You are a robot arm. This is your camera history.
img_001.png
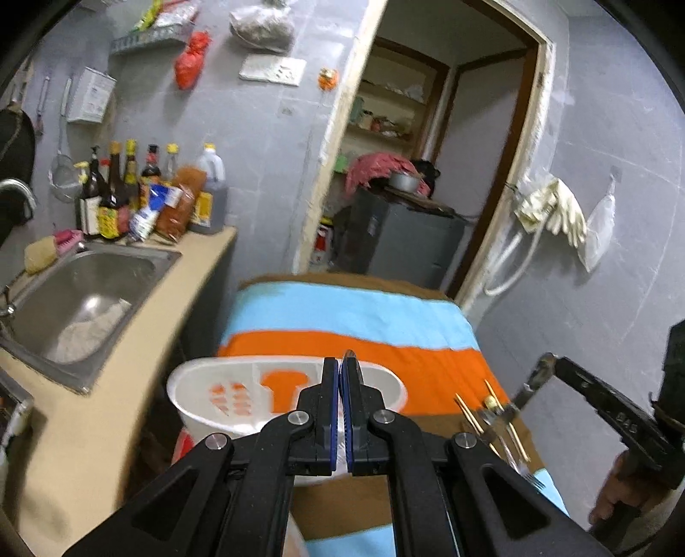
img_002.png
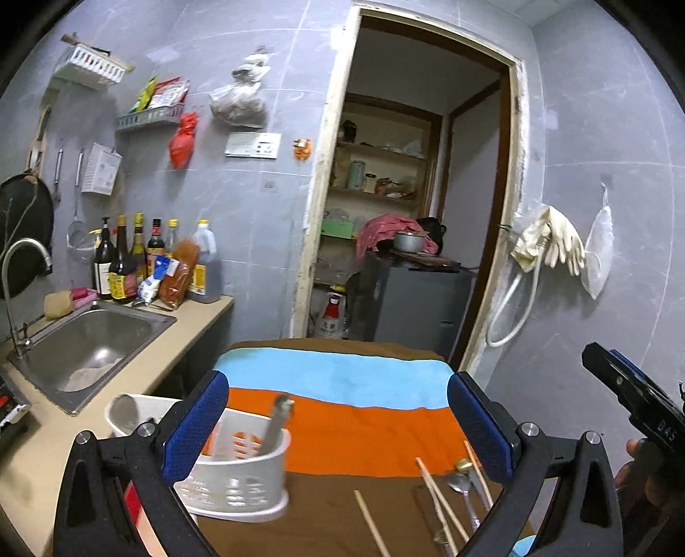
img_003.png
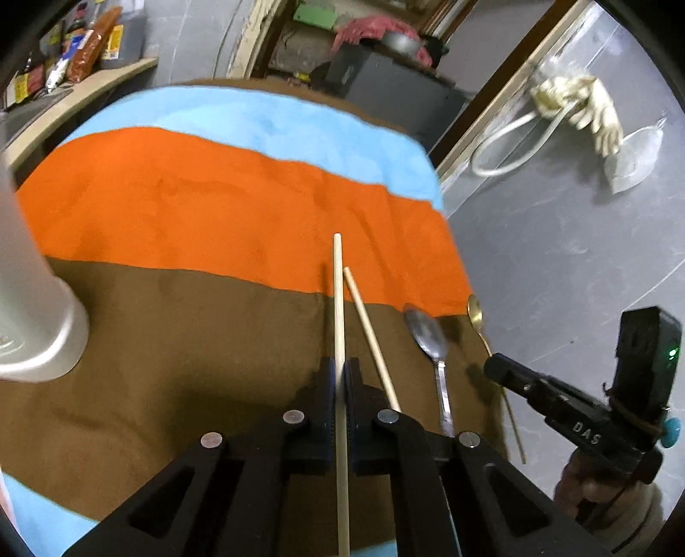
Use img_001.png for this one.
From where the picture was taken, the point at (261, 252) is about 82 centimetres away.
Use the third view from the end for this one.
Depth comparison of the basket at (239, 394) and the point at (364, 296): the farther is the point at (364, 296).
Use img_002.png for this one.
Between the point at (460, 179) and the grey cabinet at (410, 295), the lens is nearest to the grey cabinet at (410, 295).
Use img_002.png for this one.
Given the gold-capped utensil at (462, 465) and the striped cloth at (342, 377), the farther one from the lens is the striped cloth.
